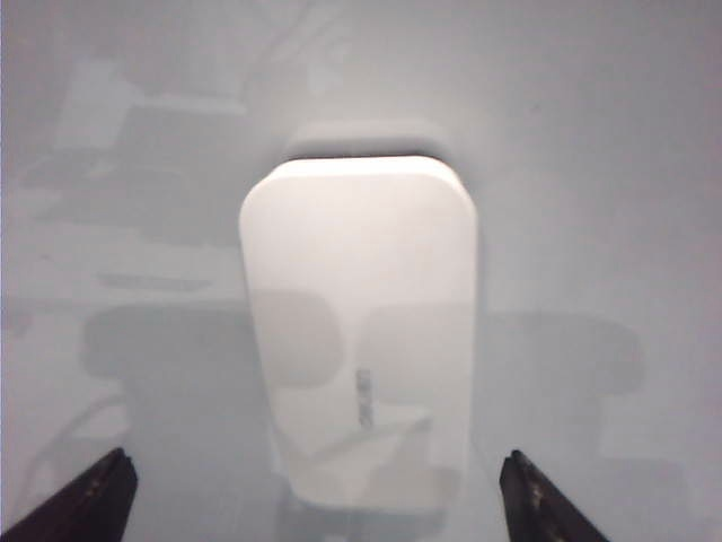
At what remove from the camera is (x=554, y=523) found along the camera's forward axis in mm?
79

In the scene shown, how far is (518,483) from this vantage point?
88mm

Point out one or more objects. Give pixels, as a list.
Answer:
- eraser (360, 340)

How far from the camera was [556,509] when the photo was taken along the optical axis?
0.270ft
